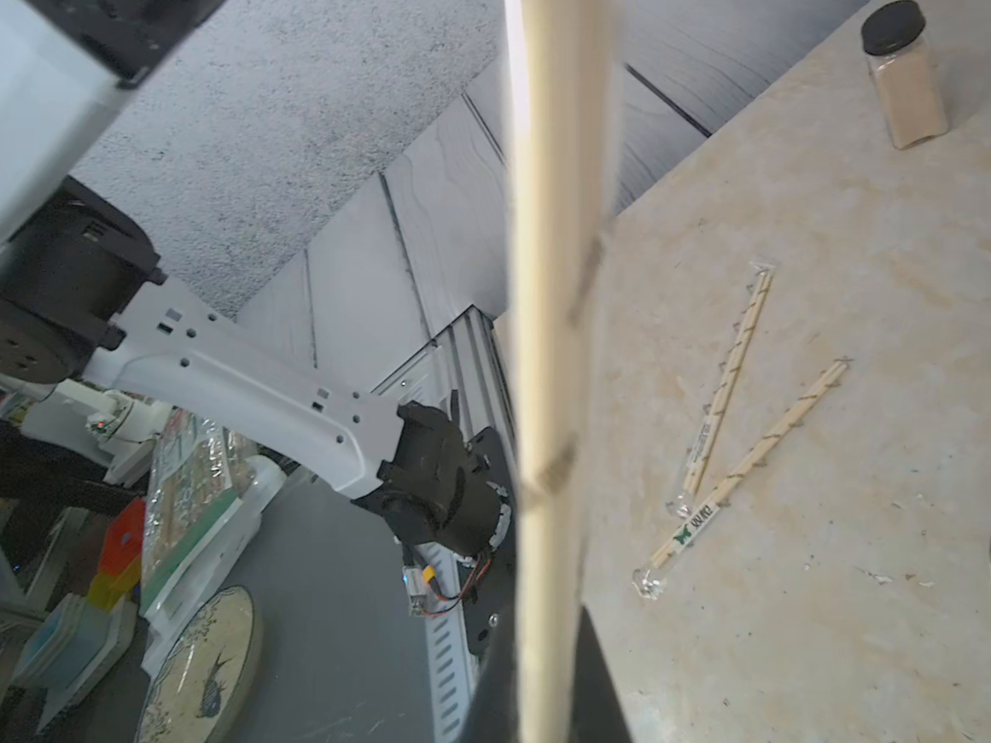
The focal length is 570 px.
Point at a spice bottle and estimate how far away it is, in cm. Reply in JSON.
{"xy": [895, 46], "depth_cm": 43.2}
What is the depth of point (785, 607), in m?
0.352
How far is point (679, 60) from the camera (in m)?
0.656
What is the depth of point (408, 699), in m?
0.468
